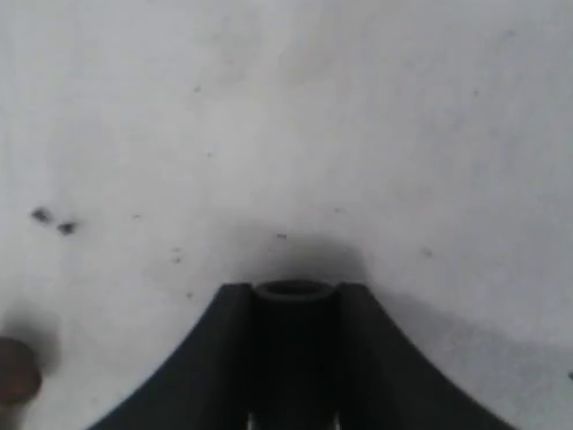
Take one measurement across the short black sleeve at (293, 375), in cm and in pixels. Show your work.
Actual size ≈ 1.5 cm
Edge pixels: (255, 375), (333, 376)
Apparent size = sqrt((333 - 255)^2 + (376 - 375)^2) = 78 px
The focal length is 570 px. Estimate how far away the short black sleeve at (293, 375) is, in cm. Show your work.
Distance = focal length * actual size / apparent size = 570 * 1.5 / 78 = 11.0 cm
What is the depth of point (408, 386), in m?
0.078
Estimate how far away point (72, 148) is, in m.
0.129
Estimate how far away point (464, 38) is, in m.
0.115
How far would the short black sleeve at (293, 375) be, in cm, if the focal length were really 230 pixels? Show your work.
Distance = focal length * actual size / apparent size = 230 * 1.5 / 78 = 4.4 cm
